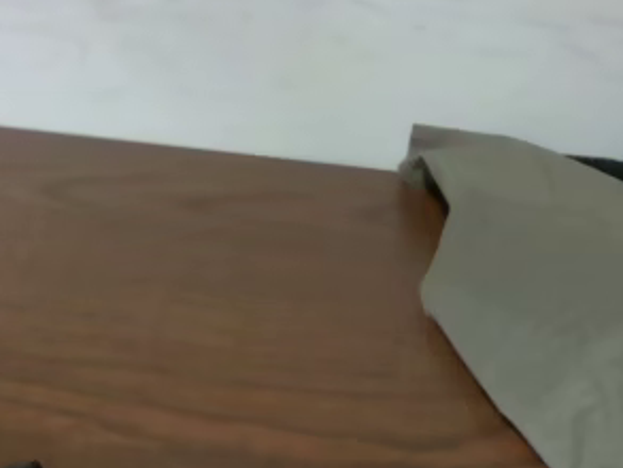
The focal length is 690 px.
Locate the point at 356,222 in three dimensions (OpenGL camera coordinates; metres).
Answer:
(0.035, 0.008, -0.522)

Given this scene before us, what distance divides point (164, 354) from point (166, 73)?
29.3 cm

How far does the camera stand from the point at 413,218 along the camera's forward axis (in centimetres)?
53.6

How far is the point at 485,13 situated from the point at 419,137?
0.110m

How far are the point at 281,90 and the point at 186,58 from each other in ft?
0.265

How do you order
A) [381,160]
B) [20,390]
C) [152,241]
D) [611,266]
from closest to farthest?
[20,390] → [611,266] → [152,241] → [381,160]

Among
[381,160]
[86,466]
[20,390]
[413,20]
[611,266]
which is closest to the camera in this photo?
[86,466]

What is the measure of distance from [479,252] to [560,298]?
0.208ft

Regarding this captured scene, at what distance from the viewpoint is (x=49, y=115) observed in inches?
24.47

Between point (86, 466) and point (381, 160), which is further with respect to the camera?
point (381, 160)

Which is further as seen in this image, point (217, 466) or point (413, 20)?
point (413, 20)

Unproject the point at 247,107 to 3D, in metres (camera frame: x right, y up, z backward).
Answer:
(-0.051, 0.106, -0.594)

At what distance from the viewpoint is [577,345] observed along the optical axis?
1.166 feet

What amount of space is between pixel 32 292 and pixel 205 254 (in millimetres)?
106

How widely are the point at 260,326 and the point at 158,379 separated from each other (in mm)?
69

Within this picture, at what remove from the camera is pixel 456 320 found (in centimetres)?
39.0

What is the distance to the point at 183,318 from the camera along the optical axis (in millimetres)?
404

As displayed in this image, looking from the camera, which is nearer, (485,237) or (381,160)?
(485,237)

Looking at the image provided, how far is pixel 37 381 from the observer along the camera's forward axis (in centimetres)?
35.2

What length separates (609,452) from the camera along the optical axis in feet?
0.995

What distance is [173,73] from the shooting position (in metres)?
0.588

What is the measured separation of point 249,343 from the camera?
0.388 meters

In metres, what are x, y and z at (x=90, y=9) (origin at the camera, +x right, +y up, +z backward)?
(-0.172, 0.176, -0.572)
